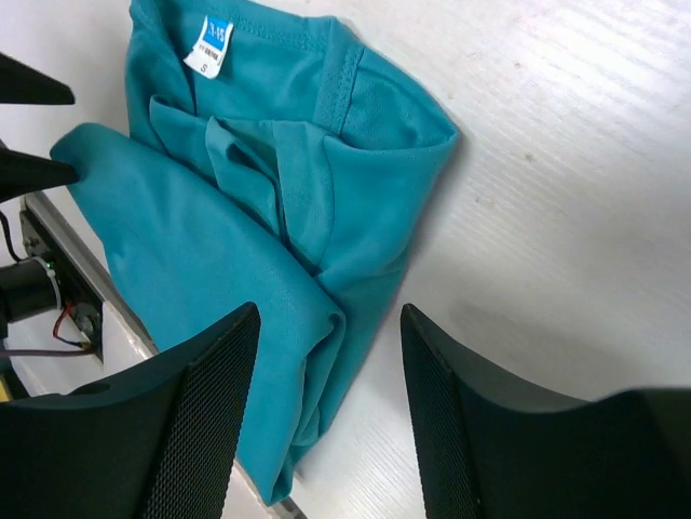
Measure how far the teal shirt @ (x=258, y=249) and the point at (x=45, y=56) are from each other. Measure in m.
0.312 m.

Measure how far the label @ (x=213, y=48) and the point at (x=385, y=316) are from each other. Measure in m.
0.162 m.

Measure how far the point at (x=661, y=202) and the point at (x=671, y=266) are from each other. Measure in m.
0.020 m.

Measure how far the point at (x=261, y=374) and the point at (x=517, y=155) are from each other. Measure in m.
0.157 m.

What is the depth value of the label @ (x=213, y=48)? Measure in m.
0.216 m.

Compute the depth of the teal shirt @ (x=258, y=249) in camera coordinates. Measure in m.
0.205 m.

